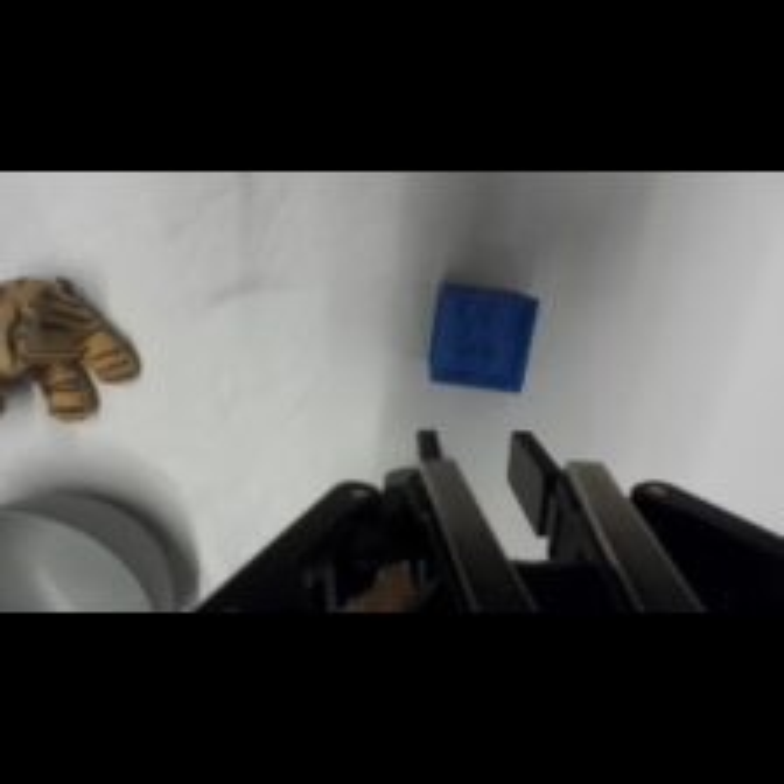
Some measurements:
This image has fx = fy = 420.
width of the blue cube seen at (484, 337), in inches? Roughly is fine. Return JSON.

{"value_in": 2}

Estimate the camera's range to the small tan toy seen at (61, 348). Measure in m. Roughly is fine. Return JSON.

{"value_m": 0.27}

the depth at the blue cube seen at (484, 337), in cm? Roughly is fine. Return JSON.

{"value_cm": 25}

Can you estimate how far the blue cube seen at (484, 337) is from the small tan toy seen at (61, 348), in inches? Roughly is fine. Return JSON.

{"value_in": 11}

